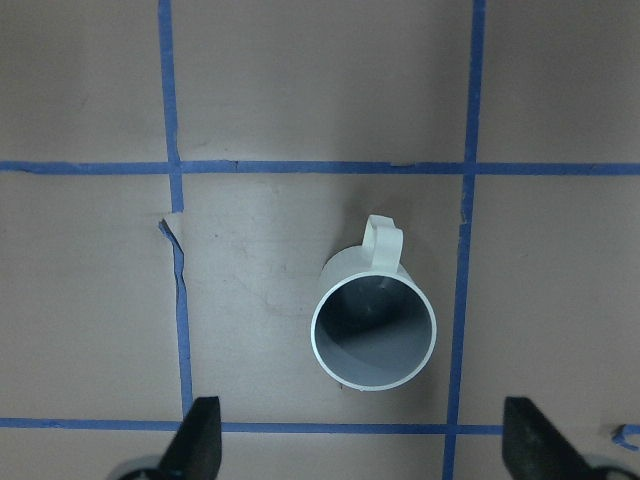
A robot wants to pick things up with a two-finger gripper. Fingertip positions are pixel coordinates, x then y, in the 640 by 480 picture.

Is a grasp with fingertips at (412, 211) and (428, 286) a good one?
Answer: No

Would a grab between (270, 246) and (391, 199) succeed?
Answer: No

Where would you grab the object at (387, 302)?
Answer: [[306, 326], [424, 282]]

